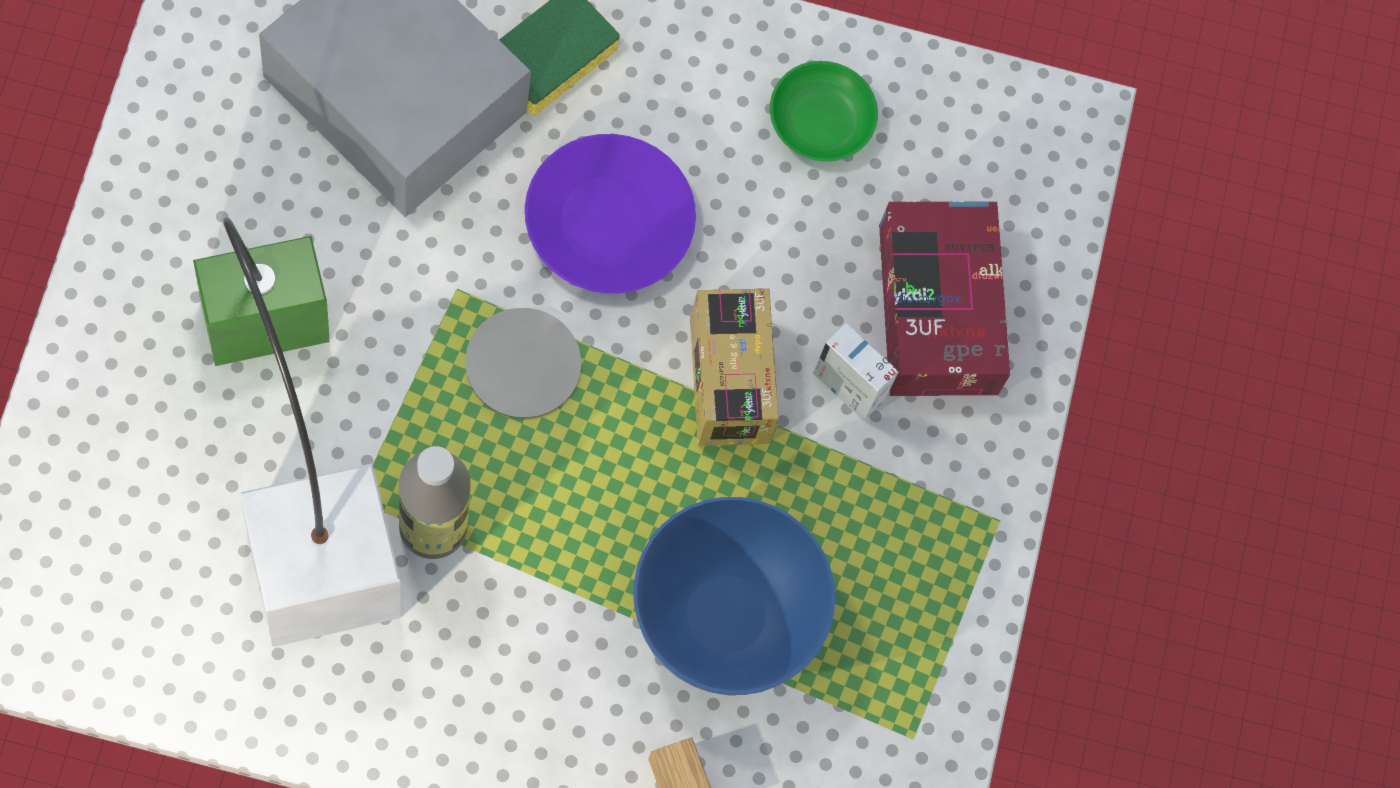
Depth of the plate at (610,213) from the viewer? 2.7 m
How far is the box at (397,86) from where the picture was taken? 2.6 m
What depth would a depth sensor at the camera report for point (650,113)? 2.8 m
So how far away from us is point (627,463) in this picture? 2.6 m
